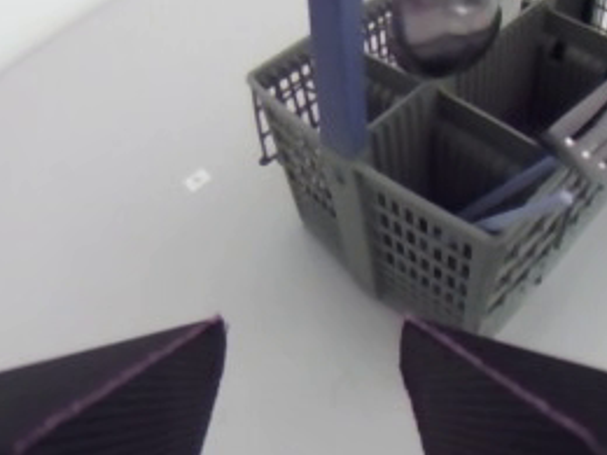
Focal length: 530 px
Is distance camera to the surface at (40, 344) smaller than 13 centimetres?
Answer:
No.
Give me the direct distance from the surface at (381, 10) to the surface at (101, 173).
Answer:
Best guess: 0.259 metres.
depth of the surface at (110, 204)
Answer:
I'd say 0.387 metres.
